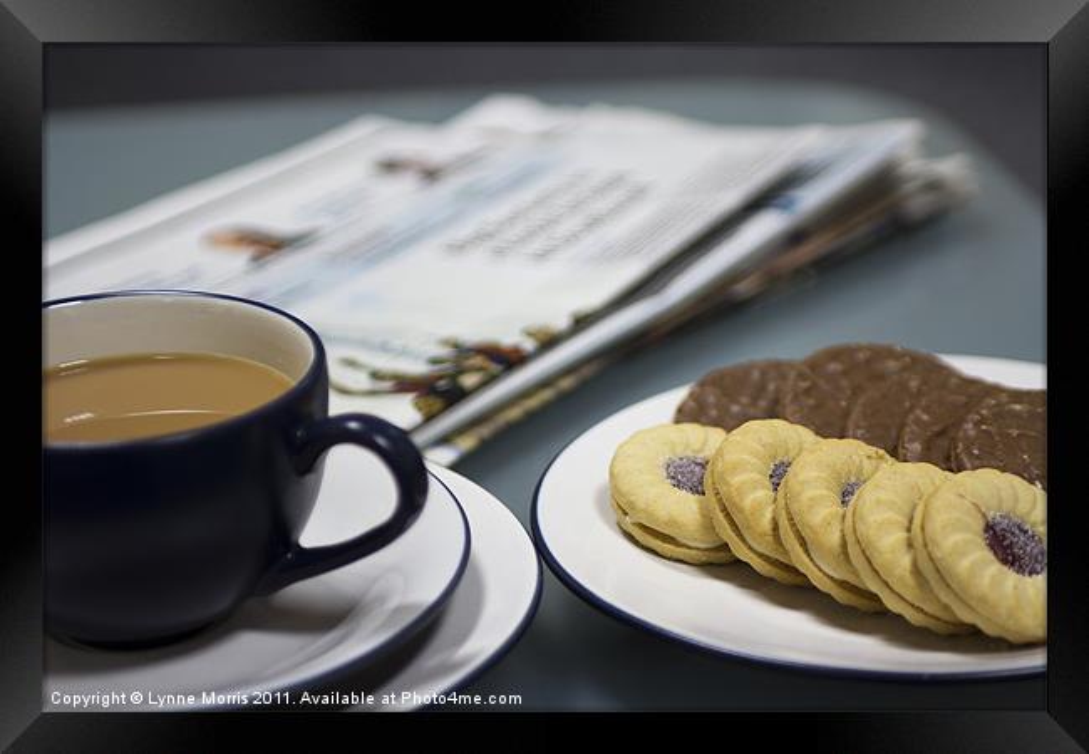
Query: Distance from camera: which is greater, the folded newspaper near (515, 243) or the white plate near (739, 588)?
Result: folded newspaper
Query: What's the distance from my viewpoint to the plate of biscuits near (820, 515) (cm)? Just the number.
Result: 58.0
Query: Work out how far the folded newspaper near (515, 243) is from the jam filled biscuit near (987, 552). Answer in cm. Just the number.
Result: 36.4
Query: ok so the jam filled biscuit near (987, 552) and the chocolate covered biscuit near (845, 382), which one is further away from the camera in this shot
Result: chocolate covered biscuit
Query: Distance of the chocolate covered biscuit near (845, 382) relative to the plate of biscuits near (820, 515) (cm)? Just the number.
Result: 12.6
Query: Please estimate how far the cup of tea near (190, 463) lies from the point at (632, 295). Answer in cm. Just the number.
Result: 32.2
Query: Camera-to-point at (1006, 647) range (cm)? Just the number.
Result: 57.1
